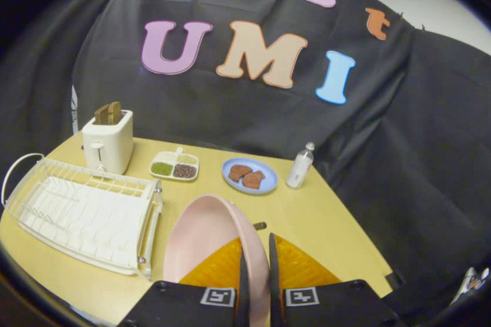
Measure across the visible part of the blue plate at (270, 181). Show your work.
Real span: about 20.5 cm
Opposite edges: (221, 169), (277, 183)
Span in pixels = sqrt((277 - 221)^2 + (183 - 169)^2) = 58 px
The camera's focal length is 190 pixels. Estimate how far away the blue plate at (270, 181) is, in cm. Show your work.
Depth = focal length * real span / span in pixels = 190 * 20.5 / 58 = 67.2 cm
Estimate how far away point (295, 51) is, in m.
0.736
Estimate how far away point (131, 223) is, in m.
0.353
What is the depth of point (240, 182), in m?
0.640
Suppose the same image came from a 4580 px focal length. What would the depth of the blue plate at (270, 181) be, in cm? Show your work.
Depth = focal length * real span / span in pixels = 4580 * 20.5 / 58 = 1618.8 cm
